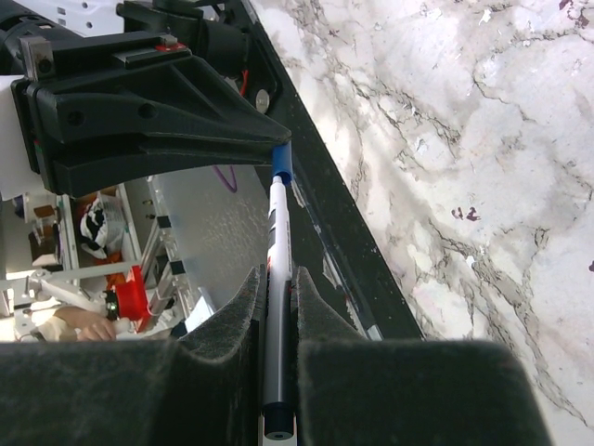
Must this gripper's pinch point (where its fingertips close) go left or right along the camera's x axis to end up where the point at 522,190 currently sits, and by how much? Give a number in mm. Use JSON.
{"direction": "right", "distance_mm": 149}

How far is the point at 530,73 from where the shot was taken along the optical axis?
0.724ft

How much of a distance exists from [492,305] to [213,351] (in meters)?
0.24

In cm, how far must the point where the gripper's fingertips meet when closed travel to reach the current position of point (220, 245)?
48.6

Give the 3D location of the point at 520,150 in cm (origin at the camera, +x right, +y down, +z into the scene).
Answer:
(14.1, -4.8, 23.0)

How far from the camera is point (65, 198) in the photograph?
202.1 centimetres

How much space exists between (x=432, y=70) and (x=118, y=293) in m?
0.96

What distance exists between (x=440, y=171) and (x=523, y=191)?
6.2cm

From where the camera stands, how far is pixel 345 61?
0.34 m

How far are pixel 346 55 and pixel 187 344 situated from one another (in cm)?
33.1

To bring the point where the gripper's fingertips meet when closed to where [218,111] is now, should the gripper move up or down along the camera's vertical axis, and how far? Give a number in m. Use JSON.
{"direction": "up", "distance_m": 0.085}

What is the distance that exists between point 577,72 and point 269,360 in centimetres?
22.9

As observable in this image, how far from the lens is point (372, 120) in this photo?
325 millimetres

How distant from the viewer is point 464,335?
0.904 feet

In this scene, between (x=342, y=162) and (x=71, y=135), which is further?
(x=342, y=162)

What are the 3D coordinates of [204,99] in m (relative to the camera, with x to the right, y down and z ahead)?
(-0.054, -0.072, 0.207)

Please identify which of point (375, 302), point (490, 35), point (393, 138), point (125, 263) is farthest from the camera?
point (125, 263)

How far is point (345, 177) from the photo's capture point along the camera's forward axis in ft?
1.18

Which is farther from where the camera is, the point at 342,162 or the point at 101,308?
the point at 101,308

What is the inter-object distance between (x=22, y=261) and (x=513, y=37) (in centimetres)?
260.5

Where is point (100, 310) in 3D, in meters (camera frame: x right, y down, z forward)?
(-0.519, 0.222, 0.940)

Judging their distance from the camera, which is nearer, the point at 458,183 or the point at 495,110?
the point at 495,110

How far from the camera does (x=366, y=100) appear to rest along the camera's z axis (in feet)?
1.08

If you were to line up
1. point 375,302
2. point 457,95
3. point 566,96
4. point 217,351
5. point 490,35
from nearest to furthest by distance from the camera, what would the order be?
point 217,351 → point 566,96 → point 490,35 → point 457,95 → point 375,302

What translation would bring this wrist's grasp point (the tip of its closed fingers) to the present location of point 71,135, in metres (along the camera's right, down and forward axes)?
(-0.099, -0.061, 0.015)

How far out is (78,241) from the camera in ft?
6.58

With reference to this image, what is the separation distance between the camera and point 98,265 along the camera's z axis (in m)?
2.04
